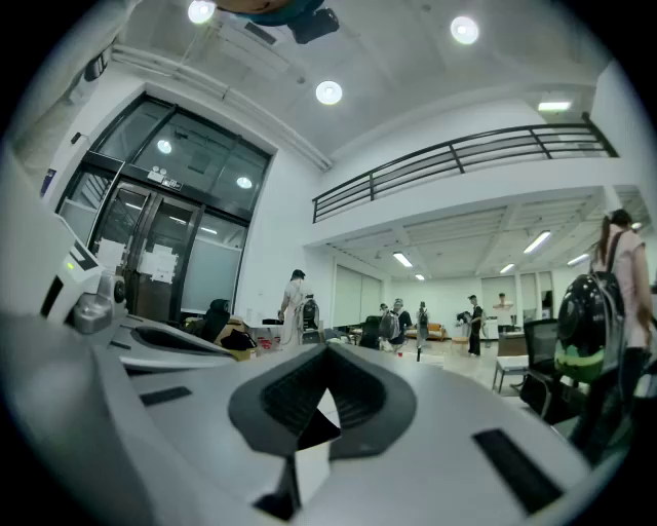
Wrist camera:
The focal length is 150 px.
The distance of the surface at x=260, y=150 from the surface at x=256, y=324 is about 13 feet.
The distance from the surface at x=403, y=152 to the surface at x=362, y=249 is 8 feet.
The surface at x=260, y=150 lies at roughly 10 feet from the camera.
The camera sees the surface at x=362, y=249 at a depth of 13 feet.
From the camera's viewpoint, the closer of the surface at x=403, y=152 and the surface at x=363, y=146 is the surface at x=403, y=152.
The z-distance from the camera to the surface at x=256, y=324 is 7 feet.
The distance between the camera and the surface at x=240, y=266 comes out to 9 feet.
